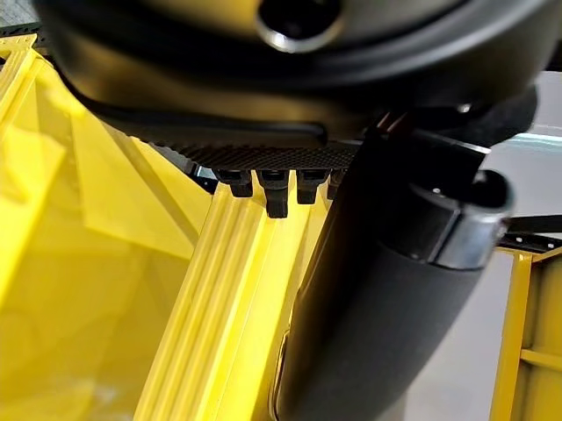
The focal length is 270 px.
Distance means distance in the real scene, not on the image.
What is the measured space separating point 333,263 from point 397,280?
0.015 meters

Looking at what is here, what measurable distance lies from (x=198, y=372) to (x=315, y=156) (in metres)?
0.183

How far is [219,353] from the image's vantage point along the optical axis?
0.619ft

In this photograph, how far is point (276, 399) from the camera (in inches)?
3.87

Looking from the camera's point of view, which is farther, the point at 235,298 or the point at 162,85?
the point at 235,298

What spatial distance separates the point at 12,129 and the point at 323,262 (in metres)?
0.493

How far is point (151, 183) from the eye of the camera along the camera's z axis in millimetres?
529

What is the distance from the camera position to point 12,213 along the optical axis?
14.18 inches

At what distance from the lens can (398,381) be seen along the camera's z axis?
7.1 centimetres

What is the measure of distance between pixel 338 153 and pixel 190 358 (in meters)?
0.191

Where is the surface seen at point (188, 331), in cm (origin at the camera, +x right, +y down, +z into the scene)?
(-8.1, 8.5, 20.5)

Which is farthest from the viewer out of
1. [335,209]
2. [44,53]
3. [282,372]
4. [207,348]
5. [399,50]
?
[44,53]

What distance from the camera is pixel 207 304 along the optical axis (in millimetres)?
204

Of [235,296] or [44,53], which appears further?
[44,53]

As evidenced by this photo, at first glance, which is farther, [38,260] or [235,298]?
[38,260]

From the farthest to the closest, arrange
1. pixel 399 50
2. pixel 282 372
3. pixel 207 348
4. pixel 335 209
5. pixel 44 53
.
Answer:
pixel 44 53
pixel 207 348
pixel 282 372
pixel 335 209
pixel 399 50

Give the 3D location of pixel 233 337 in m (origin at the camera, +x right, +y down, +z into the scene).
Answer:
(-0.044, 0.085, 0.194)

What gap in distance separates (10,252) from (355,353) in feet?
1.649

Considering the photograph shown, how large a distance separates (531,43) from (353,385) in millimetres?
83

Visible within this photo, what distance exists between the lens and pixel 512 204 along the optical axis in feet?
0.178

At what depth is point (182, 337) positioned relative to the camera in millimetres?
205

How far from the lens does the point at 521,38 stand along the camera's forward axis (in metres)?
0.040

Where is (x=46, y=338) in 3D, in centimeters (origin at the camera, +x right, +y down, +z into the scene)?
(-37.7, 17.9, 40.2)
